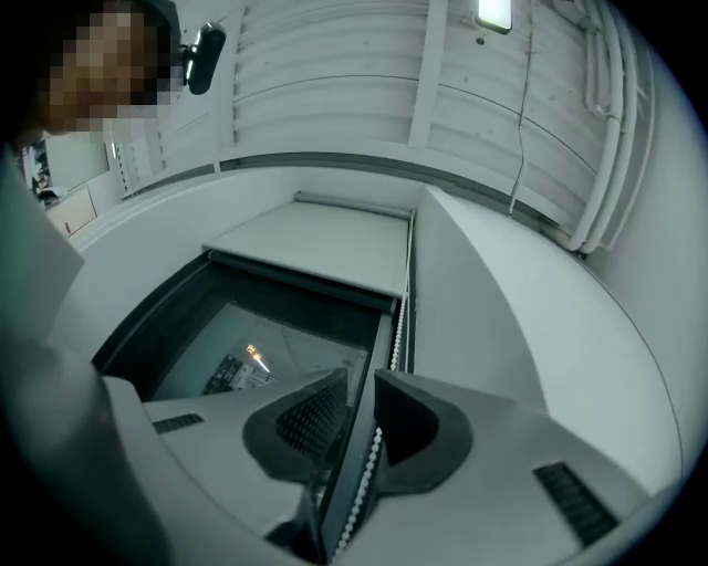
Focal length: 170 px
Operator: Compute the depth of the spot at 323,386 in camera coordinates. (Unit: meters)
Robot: 0.087 m
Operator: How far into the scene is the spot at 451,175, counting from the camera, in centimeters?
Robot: 85.5 cm
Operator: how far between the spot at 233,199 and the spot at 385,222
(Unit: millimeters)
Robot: 678 mm
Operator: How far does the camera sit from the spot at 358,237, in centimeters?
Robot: 63.2 cm
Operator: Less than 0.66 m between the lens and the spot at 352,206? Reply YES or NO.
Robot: NO
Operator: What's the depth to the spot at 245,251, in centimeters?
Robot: 48.6 cm
